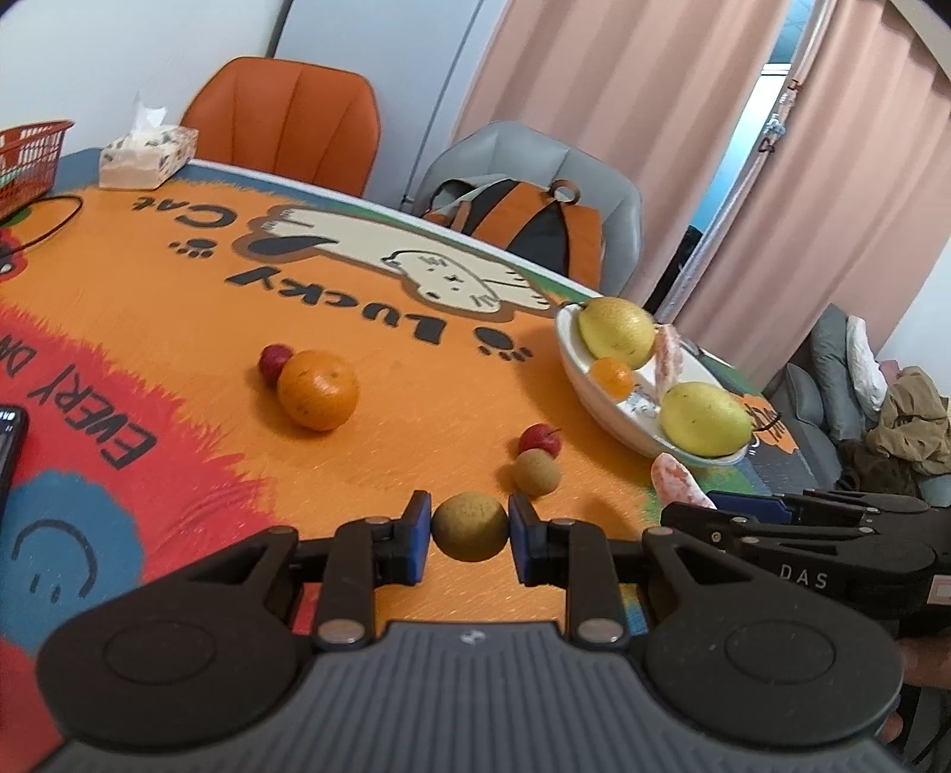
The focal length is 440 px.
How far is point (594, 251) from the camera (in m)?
0.774
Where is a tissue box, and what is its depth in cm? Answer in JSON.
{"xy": [143, 159], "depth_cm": 33.9}
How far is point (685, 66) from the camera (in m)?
1.103
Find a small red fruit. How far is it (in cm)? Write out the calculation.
Position in the image: (539, 436)
Edges: (520, 437), (562, 442)
Size in pixels = sqrt((562 - 520)^2 + (442 - 437)^2) = 42 px
True size ≈ 2.6 cm
Depth = focal length * true size / size in pixels = 440 * 2.6 / 42 = 27.2 cm
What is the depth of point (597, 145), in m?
1.340
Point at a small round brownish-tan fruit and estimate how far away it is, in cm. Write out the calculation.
Position in the image: (470, 524)
Edges: (469, 492), (469, 561)
Size in pixels = 561 - 492 = 69 px
True size ≈ 2.3 cm
Depth = focal length * true size / size in pixels = 440 * 2.3 / 69 = 14.7 cm
